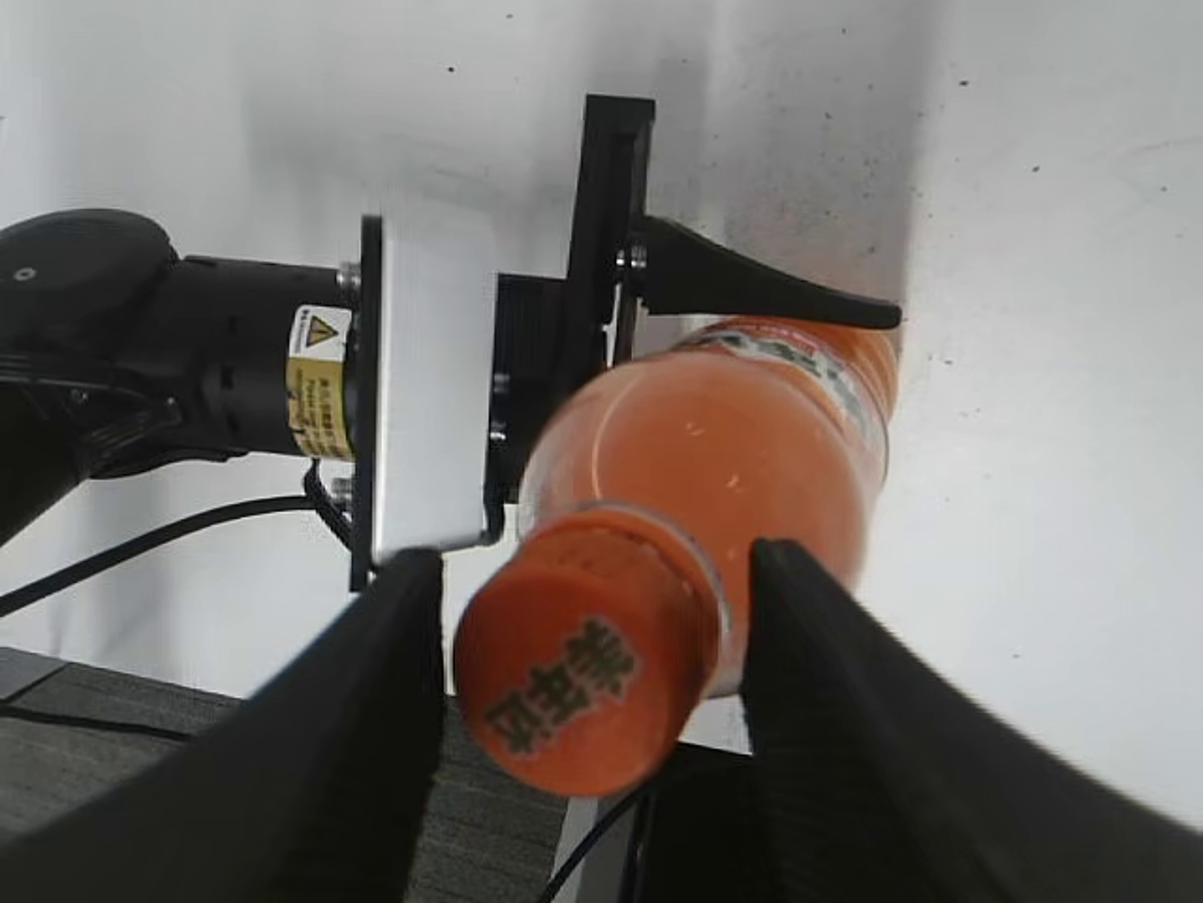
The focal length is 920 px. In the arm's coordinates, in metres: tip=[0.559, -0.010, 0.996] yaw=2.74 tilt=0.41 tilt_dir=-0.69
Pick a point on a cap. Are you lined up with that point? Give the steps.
Cap: at (574, 666)
Going straight down, the gripper lands at: (596, 611)
Error right in the picture ≈ 0.004 m
Error up in the picture ≈ 0.003 m
Picture right, in the arm's axes = (cos(yaw), sin(yaw)) = (cos(2.74), sin(2.74)) = (-0.920, 0.391)
Picture up, in the arm's axes = (-sin(yaw), cos(yaw)) = (-0.391, -0.920)
Move = error right · picture right + error up · picture up = 0.004 · (-0.920, 0.391) + 0.003 · (-0.391, -0.920) = (-0.005, -0.001) m
Goal = tip + move = (0.559, -0.010) + (-0.005, -0.001) = (0.554, -0.011) m
Length of the move = √((-0.005)² + (-0.001)²) = 0.005 m
Lined up (within 0.02 m)? 0.005 < 0.02, so yes
